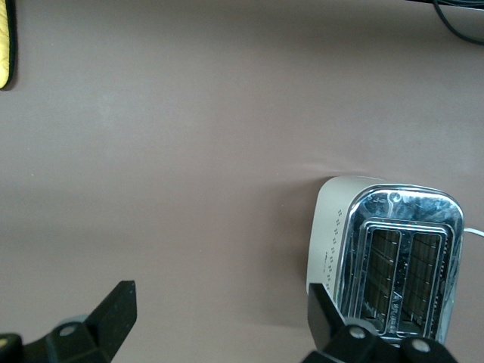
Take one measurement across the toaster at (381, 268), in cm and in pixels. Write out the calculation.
Real size ≈ 19.3 cm
Endpoints: (372, 325), (396, 184)
Size in the image = √((396 - 372)² + (325 - 184)²) = 143 px
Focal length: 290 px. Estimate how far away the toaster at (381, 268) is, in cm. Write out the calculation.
Depth = focal length × real size / size in the image = 290 × 19.3 / 143 = 39.1 cm
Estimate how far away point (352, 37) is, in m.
0.515
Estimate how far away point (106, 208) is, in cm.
54.0
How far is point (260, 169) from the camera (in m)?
0.536
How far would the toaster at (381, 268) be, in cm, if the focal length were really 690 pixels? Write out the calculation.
Depth = focal length × real size / size in the image = 690 × 19.3 / 143 = 93.1 cm
